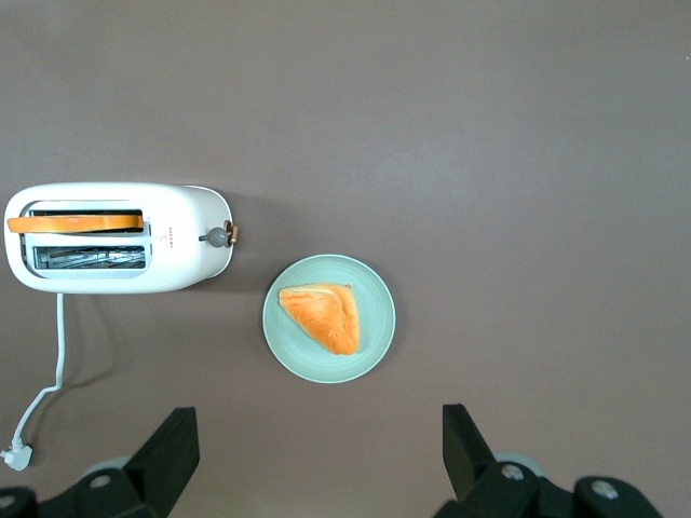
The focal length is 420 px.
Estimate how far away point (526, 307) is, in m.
0.65
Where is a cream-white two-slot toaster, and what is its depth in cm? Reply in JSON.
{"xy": [178, 237], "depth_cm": 47.0}
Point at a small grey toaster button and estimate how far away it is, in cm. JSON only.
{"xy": [220, 235], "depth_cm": 50.2}
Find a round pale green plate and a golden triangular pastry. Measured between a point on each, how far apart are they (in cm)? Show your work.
Round pale green plate: at (373, 290), depth ≈ 63.3 cm
Golden triangular pastry: at (322, 317), depth ≈ 59.7 cm
Gap across the image ≈ 8.3 cm
Depth gap = 63.3 - 59.7 = 3.6 cm
Total distance = sqrt(gap across the image^2 + depth gap^2) = sqrt(8.3^2 + 3.6^2) = 9.0 cm
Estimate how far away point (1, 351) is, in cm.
64.5
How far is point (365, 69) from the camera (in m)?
0.61
